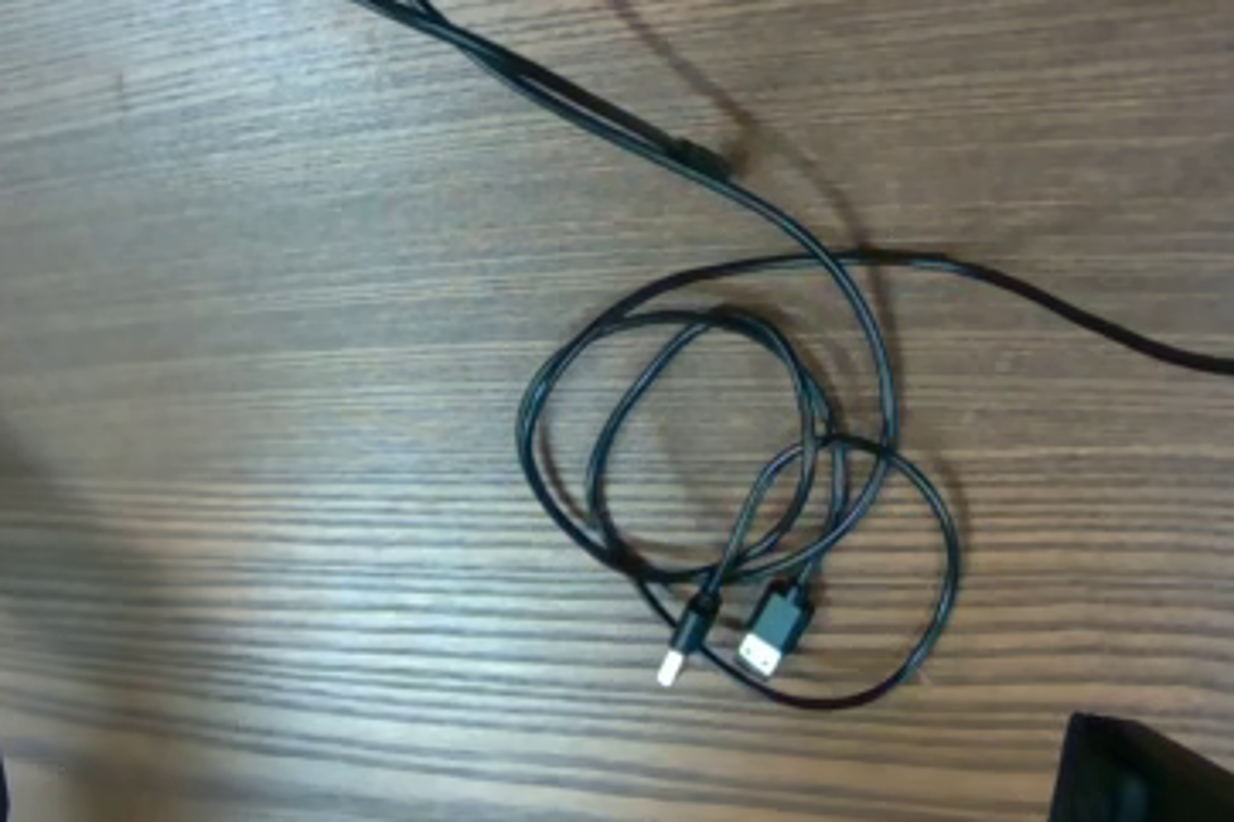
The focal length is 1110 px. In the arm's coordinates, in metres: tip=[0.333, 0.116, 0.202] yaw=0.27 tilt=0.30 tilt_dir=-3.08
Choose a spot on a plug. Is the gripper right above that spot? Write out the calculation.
Plug: pixel (782, 608)
Going straight down, the gripper lands at: (789, 233)
Offset right in the image ~ 0.006 m
Offset up in the image ~ -0.114 m
Image right, in the arm's axes = (cos(yaw), sin(yaw)) = (cos(0.27), sin(0.27)) = (0.964, 0.267)
Image up, in the arm's axes = (-sin(yaw), cos(yaw)) = (-0.267, 0.964)
Move = offset right * image right + offset up * image up = 0.006 * (0.964, 0.267) + (-0.114) * (-0.267, 0.964) = (0.036, -0.108) m
New position = tip + move = (0.333, 0.116) + (0.036, -0.108) = (0.369, 0.008) m
Length of the move = sqrt(0.036**2 + (-0.108)**2) = 0.114 m
Lined up (within 0.02 m)? 0.114 >= 0.02, so no
